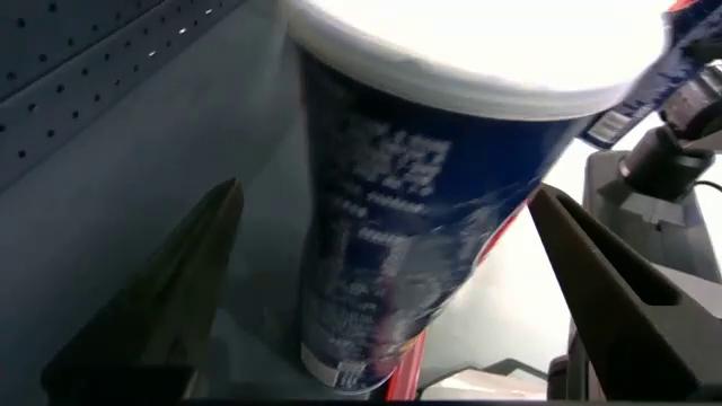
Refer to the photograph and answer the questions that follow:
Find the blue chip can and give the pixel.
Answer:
(416, 226)

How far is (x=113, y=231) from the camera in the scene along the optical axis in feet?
0.849

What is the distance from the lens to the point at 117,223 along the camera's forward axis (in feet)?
0.863

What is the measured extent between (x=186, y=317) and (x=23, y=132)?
29.1 cm

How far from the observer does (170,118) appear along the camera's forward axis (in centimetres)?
33.7

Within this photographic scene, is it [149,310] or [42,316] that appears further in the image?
[42,316]

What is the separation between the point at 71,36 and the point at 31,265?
0.179m

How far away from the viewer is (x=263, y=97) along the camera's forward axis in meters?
0.369

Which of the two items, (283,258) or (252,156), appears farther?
(252,156)

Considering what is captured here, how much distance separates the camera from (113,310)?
7.4 cm

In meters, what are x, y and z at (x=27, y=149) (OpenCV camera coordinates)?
(-0.250, -0.045, 0.276)

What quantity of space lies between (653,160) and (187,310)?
574 millimetres

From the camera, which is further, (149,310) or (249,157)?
(249,157)

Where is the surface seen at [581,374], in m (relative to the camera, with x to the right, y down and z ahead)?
(0.230, 0.172, 0.381)

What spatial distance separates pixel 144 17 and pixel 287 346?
338 millimetres

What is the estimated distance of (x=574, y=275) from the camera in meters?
0.099

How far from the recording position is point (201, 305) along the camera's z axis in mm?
92

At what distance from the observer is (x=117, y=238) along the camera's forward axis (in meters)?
0.256
